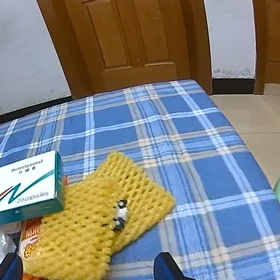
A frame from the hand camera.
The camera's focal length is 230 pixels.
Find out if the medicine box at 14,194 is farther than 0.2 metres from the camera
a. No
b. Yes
a. No
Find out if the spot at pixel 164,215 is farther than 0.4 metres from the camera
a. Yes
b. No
b. No
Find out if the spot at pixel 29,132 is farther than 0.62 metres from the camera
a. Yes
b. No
b. No
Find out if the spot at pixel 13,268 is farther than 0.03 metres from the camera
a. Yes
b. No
a. Yes
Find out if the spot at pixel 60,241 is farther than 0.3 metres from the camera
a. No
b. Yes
a. No
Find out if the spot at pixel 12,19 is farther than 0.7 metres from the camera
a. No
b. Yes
b. Yes
